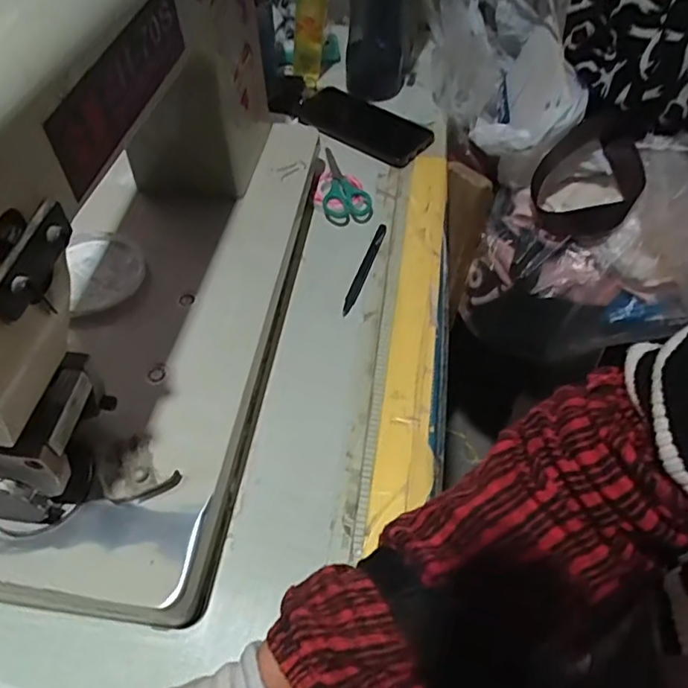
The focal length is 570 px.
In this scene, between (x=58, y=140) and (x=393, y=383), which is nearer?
(x=58, y=140)

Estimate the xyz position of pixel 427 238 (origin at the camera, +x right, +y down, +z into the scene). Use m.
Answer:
(0.087, -0.111, 0.599)

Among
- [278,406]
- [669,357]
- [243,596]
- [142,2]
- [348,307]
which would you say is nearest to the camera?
[669,357]

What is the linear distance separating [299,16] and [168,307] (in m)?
0.473

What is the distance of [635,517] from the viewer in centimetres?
27.8

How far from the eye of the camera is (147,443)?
1.312 feet

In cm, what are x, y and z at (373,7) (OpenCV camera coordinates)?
(3.6, -41.4, 70.2)

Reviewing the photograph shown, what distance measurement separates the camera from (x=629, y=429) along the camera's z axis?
0.281 m

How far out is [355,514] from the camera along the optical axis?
1.399 feet

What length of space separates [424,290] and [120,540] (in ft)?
1.128

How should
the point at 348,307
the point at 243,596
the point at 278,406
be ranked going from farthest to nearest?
the point at 348,307, the point at 278,406, the point at 243,596

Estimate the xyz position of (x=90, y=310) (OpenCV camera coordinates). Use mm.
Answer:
(-206, -28, 464)

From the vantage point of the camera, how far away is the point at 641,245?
2.232 ft

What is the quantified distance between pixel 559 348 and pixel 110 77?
633 mm

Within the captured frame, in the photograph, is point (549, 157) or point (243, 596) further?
point (549, 157)

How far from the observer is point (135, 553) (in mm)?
356

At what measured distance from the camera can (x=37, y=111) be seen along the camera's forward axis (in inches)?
10.12

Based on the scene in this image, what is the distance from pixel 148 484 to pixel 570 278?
54.1cm

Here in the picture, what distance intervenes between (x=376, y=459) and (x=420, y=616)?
174 mm

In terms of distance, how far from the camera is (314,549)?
413mm

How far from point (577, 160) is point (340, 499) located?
0.503 meters

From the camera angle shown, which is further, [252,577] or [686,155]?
[686,155]

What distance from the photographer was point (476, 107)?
781 mm
